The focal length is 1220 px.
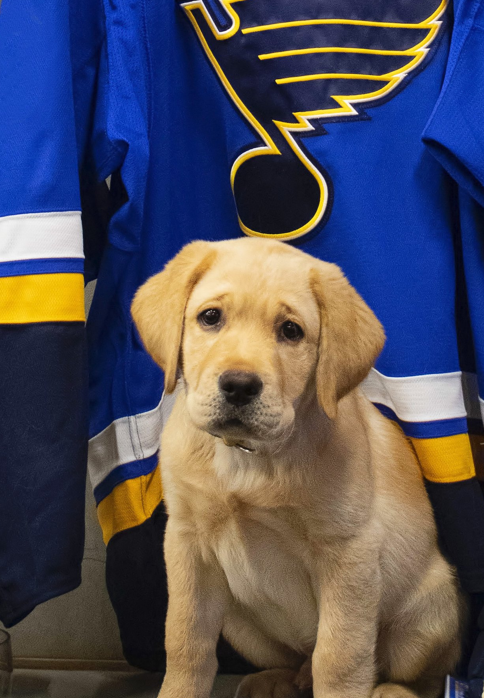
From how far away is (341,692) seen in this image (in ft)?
4.05

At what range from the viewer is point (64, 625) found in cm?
168

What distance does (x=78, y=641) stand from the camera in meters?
1.68

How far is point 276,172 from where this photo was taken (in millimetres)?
1389

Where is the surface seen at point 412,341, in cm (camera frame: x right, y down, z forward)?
(19, -1, 138)

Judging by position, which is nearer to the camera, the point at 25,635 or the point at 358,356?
the point at 358,356

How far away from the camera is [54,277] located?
131 cm

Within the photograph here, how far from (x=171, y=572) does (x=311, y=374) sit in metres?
0.26

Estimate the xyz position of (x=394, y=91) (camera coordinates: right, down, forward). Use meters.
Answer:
(0.17, -0.29, 1.37)

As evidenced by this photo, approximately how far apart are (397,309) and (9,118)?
0.48m

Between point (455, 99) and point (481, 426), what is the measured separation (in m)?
0.39

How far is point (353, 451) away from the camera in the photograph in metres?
1.26

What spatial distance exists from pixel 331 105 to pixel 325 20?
0.32 ft

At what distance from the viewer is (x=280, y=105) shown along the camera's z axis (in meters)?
1.38

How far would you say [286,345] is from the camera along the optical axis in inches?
46.3

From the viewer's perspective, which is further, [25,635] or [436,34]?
[25,635]

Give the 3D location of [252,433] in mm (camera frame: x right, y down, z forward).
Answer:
(10, 74, 1123)

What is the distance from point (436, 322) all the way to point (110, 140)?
42 cm

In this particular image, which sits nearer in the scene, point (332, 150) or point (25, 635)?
point (332, 150)

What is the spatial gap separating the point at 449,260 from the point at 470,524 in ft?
0.96

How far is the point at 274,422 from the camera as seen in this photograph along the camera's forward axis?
1123 mm
